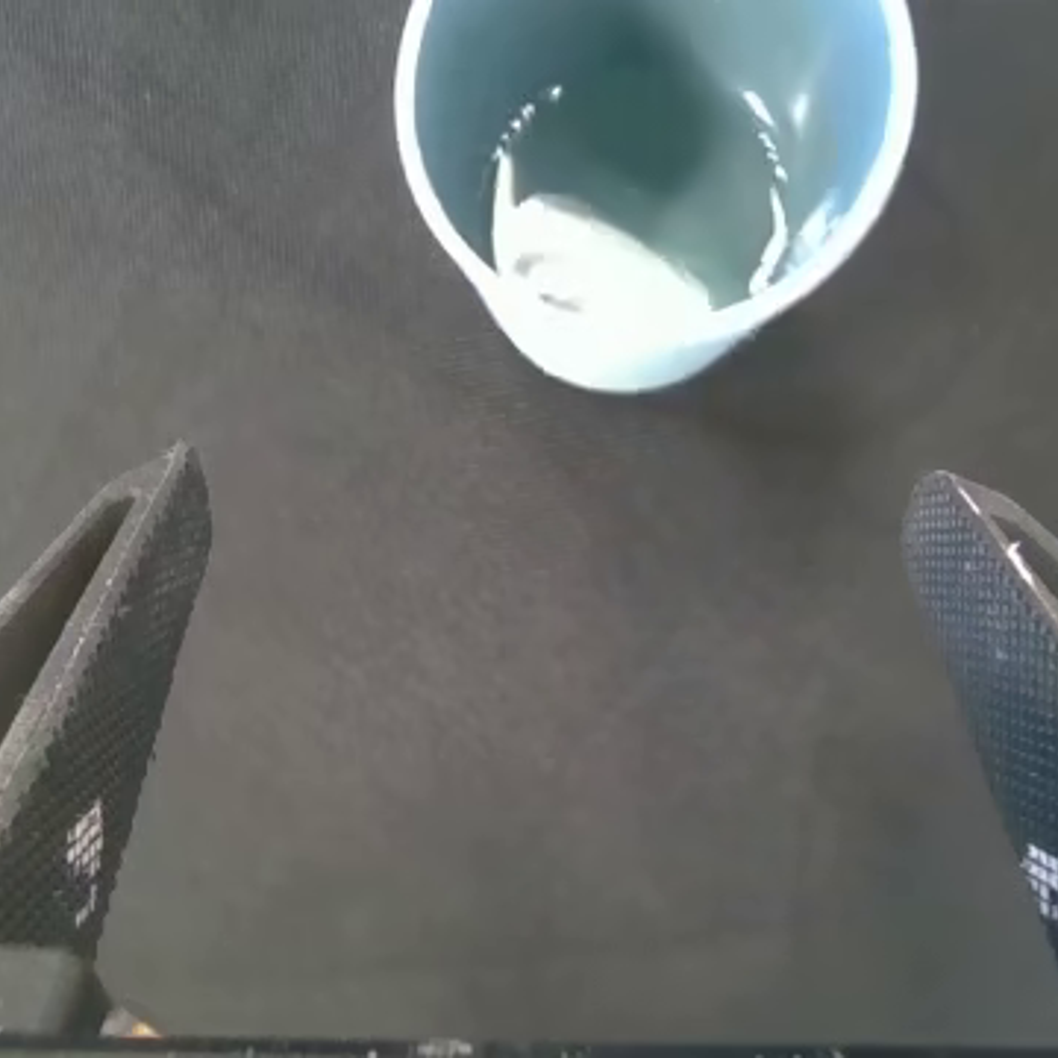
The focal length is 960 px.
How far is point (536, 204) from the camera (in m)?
0.232
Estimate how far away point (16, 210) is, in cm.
24.5
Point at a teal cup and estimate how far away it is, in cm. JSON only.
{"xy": [656, 142], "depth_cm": 22.7}
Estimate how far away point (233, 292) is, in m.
0.241
